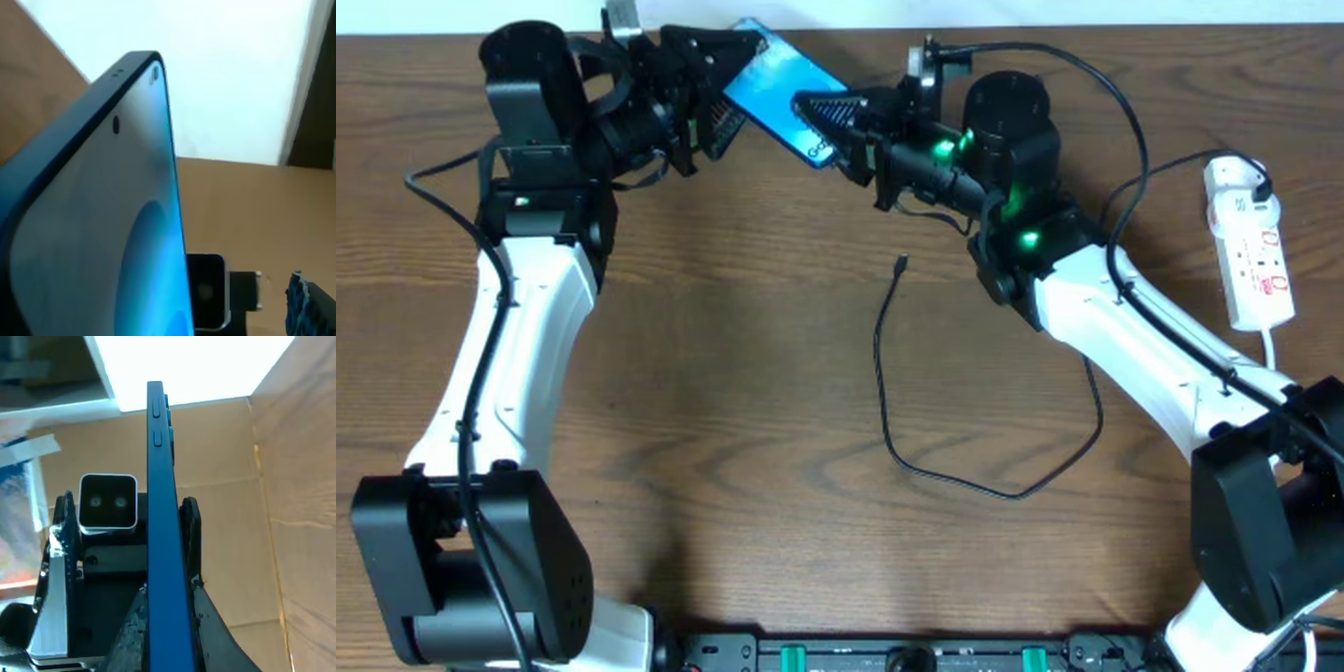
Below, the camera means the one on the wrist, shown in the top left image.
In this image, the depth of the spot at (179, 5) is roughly 44 cm.
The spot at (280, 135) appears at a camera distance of 79 cm.
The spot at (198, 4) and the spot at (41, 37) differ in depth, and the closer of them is the spot at (198, 4).
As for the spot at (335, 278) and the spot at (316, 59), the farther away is the spot at (335, 278).
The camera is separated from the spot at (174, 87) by 65 cm.
